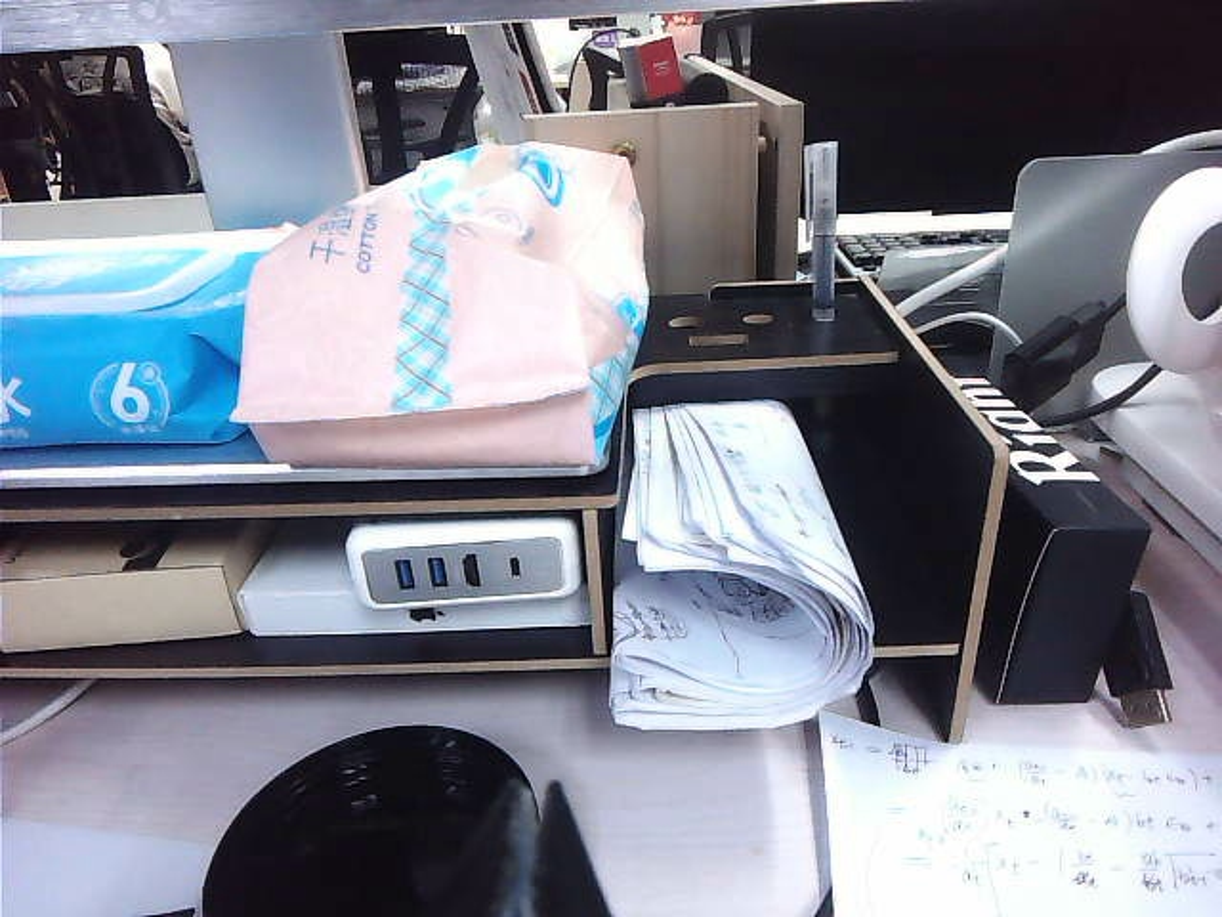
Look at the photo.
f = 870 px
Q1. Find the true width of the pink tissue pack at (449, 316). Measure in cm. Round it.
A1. 14 cm.

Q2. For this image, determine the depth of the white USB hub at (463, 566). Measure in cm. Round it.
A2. 30 cm.

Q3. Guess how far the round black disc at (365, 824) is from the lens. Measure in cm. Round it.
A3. 30 cm.

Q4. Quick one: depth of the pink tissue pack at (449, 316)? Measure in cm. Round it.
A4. 26 cm.

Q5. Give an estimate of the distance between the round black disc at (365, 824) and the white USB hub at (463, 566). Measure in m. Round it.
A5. 0.09 m.

